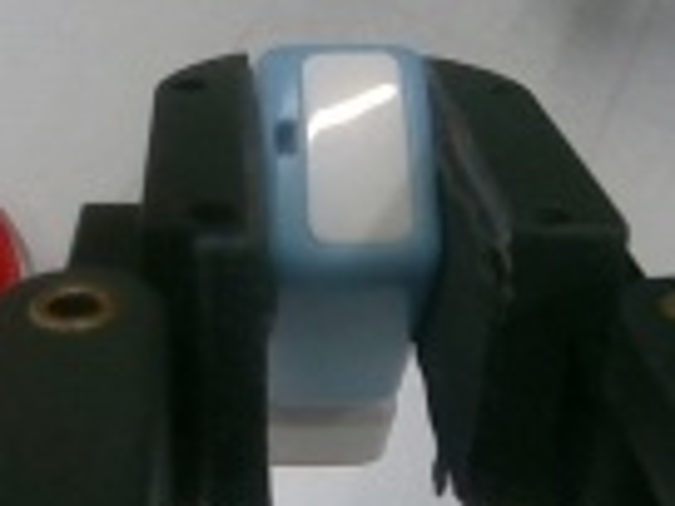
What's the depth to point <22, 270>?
8.3 inches.
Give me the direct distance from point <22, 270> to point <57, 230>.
1.0 inches.
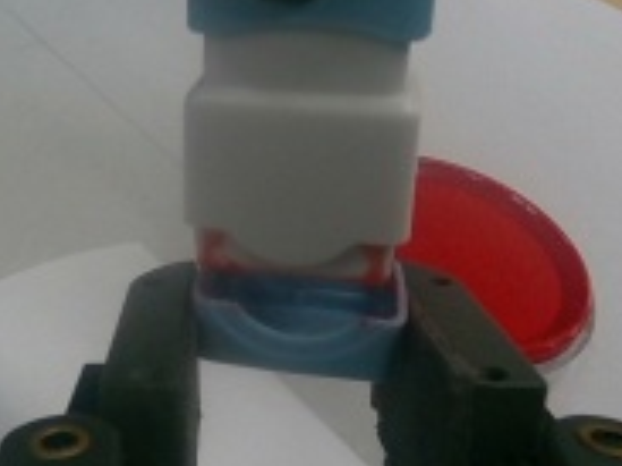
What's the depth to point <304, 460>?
5.9 inches.
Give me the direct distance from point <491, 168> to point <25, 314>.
6.6 inches.
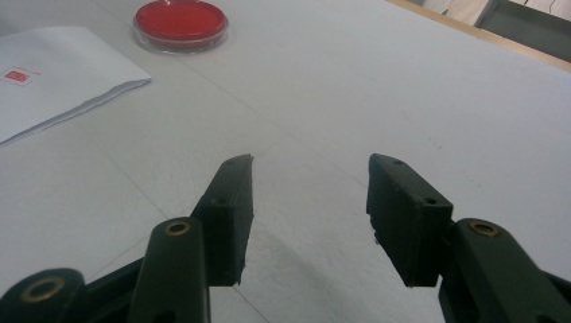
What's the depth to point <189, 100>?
8.1 inches.
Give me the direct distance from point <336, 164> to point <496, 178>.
4.3 inches.
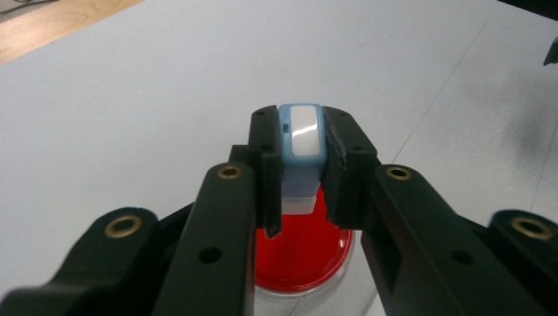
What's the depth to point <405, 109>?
9.4 inches.
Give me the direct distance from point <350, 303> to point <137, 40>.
10.7 inches.
